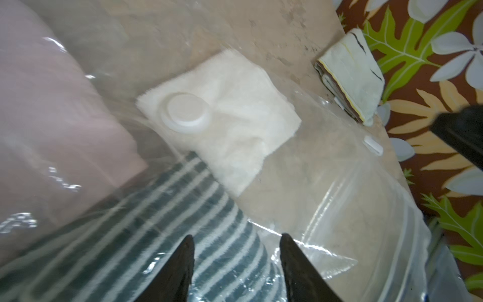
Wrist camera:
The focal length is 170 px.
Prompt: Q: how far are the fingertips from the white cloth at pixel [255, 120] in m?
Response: 0.161

